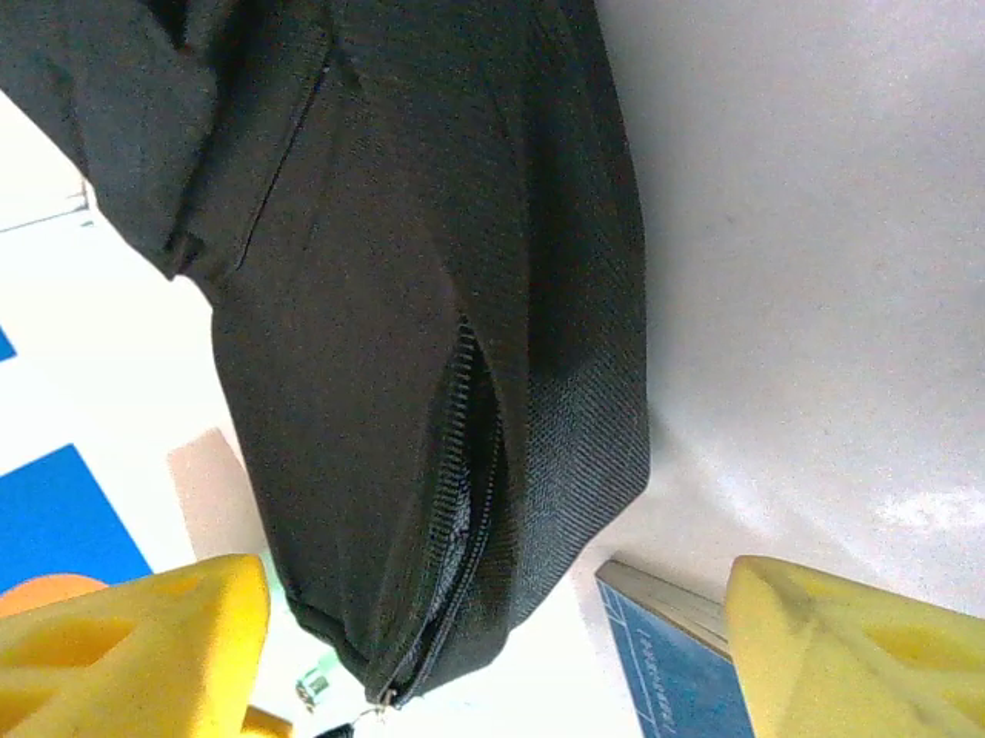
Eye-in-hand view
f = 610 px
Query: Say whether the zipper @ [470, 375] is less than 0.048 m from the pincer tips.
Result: yes
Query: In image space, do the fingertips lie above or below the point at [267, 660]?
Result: above
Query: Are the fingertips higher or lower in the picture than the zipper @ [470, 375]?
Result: lower
